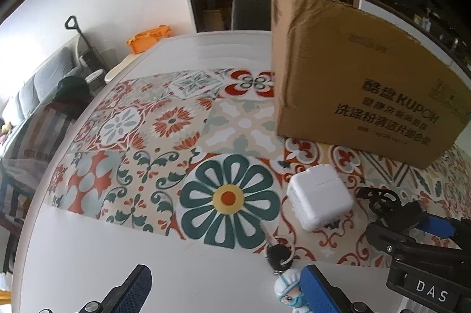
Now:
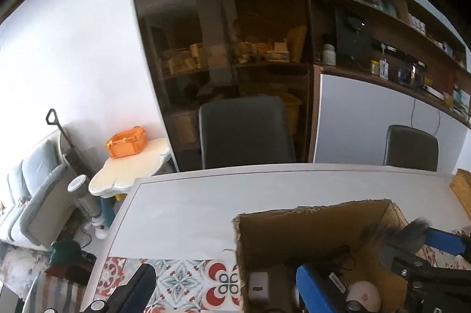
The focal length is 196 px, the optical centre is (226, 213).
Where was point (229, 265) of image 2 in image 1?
[255, 72]
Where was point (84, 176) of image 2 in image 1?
[101, 70]
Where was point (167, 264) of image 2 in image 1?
[185, 73]
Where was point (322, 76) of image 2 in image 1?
[361, 0]
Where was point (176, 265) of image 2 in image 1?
[194, 73]
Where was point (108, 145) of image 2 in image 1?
[130, 41]
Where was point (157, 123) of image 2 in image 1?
[185, 22]
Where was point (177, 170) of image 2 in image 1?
hidden
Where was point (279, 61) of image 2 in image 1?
out of view
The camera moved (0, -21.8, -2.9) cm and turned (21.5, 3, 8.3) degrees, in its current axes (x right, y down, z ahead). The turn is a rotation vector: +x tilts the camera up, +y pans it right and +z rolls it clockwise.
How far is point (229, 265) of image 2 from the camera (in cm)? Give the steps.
In image 1: (255, 72)
Lens distortion: too large to triangulate
Depth ≈ 35.0 cm
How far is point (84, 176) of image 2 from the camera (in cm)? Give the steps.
In image 1: (101, 70)
Lens distortion: too large to triangulate
Depth ≈ 115.0 cm
